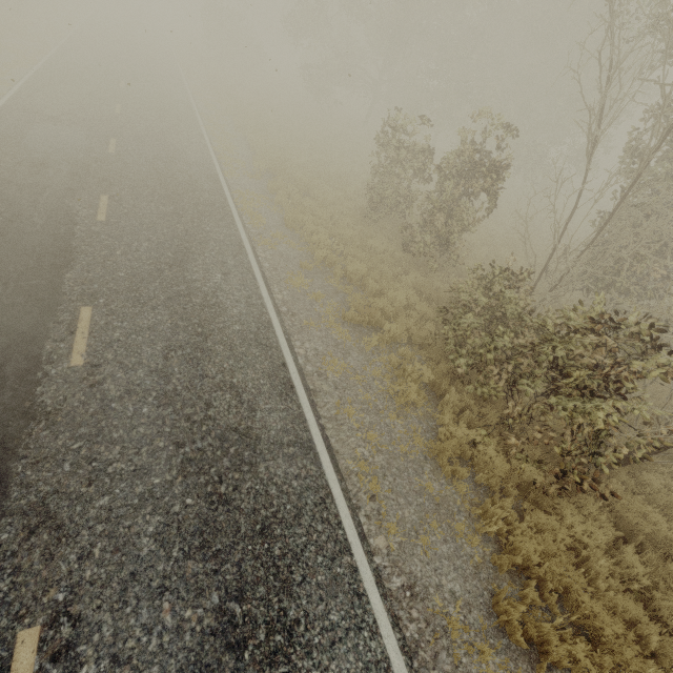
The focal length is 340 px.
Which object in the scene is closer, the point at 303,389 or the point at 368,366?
the point at 303,389

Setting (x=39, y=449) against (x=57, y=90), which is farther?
(x=57, y=90)

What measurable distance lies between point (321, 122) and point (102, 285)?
24.9 metres

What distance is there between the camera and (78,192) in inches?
366

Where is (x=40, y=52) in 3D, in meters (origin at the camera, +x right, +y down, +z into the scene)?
(-16.93, -16.27, 19.25)

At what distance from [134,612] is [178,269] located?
6.62m

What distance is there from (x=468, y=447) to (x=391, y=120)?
12.2m

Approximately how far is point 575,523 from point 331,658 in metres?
4.75

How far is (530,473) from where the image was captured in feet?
22.5

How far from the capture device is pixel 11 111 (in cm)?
1212

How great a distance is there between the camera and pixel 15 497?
404 cm

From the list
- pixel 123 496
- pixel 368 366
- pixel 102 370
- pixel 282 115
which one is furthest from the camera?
pixel 282 115

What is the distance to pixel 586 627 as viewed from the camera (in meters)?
4.85

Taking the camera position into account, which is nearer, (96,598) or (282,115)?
(96,598)

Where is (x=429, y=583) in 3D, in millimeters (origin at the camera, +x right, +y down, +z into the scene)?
(1354, 3587, 4895)

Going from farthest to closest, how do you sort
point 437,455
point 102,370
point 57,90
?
1. point 57,90
2. point 437,455
3. point 102,370

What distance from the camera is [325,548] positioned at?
15.3 ft

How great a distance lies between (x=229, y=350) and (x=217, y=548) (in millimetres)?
3515

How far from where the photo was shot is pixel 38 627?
3.35 meters

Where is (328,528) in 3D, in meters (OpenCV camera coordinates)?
(-0.11, 2.78, 4.88)

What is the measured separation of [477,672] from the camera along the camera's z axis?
4297 mm

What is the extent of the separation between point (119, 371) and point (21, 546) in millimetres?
2593

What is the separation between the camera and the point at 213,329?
704 cm
